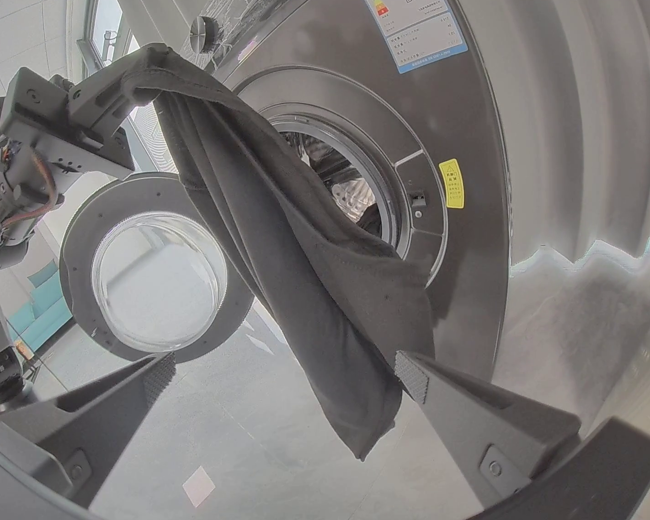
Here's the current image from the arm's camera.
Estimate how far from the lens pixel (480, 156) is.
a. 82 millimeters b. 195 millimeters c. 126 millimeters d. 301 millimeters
b.
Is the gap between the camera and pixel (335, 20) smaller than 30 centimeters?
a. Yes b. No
a.
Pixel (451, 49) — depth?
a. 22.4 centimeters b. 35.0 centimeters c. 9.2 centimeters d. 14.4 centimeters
d.
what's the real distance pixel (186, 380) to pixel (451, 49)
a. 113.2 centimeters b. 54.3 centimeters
a.
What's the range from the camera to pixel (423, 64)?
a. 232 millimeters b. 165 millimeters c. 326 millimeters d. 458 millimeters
b.
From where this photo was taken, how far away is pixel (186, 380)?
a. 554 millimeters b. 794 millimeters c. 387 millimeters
b.
